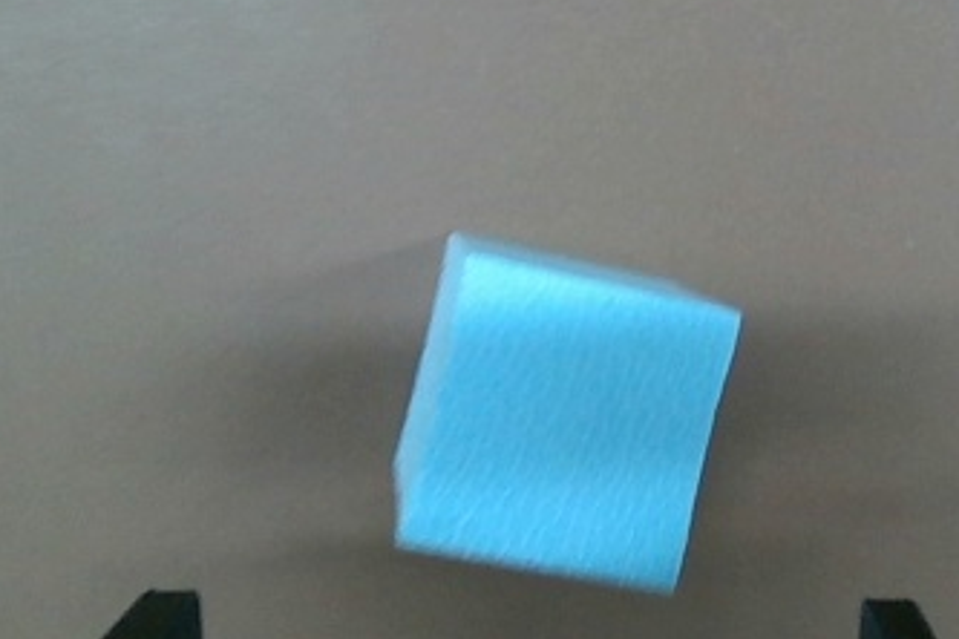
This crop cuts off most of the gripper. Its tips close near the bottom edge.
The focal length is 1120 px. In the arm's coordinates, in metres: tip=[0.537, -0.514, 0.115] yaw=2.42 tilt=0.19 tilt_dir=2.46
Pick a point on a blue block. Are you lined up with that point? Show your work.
Blue block: pixel (563, 415)
Going straight down, the gripper lands at: (502, 505)
Error right in the image ≈ 0.012 m
Error up in the image ≈ 0.016 m
Image right, in the arm's axes = (cos(yaw), sin(yaw)) = (cos(2.42), sin(2.42)) = (-0.751, 0.661)
Image up, in the arm's axes = (-sin(yaw), cos(yaw)) = (-0.661, -0.751)
Move = error right × image right + error up × image up = 0.012 × (-0.751, 0.661) + 0.016 × (-0.661, -0.751) = (-0.020, -0.004) m
New position = tip + move = (0.537, -0.514) + (-0.020, -0.004) = (0.517, -0.518) m
Length of the move = √((-0.020)² + (-0.004)²) = 0.02040 m
Lined up (within 0.02 m)? 0.02040 ≥ 0.02, so no
